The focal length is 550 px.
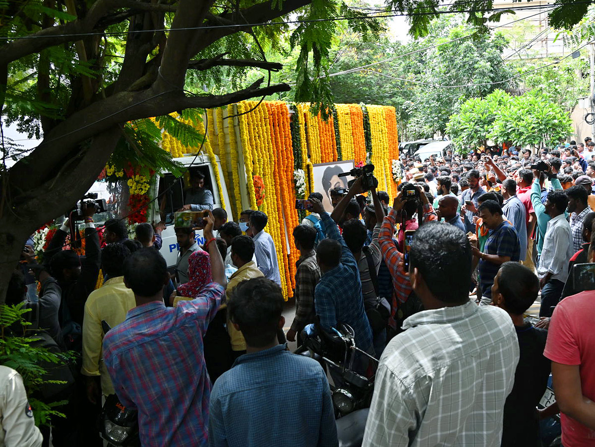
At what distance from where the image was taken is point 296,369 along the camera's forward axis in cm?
229

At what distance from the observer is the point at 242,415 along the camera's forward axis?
220cm

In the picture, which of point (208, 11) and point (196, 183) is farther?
point (196, 183)

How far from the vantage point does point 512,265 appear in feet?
9.78

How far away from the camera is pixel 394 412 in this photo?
1749 mm

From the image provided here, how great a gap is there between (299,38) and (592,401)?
2.93m

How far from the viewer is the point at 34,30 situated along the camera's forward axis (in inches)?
135

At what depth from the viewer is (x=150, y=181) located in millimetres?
7336

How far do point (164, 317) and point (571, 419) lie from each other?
6.44ft

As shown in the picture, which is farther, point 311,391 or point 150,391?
point 150,391

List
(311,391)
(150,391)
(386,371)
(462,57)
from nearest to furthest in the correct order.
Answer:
1. (386,371)
2. (311,391)
3. (150,391)
4. (462,57)

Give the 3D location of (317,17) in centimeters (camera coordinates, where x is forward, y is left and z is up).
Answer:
(365, -13, 136)

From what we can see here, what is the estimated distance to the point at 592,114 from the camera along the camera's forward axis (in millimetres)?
24031

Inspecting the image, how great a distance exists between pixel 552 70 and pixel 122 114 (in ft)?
76.6

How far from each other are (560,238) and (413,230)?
1927mm

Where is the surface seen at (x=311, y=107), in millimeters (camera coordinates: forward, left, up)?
(4801, -123, 1013)

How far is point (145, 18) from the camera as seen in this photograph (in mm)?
3635

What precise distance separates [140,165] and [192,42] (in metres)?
1.57

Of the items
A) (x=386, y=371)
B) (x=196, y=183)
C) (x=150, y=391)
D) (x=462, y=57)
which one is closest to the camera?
(x=386, y=371)

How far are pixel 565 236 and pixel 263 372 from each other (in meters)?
4.67

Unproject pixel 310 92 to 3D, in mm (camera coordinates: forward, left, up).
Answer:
(4480, -103, 1066)

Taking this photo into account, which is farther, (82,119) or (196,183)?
(196,183)

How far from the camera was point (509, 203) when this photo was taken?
7656mm
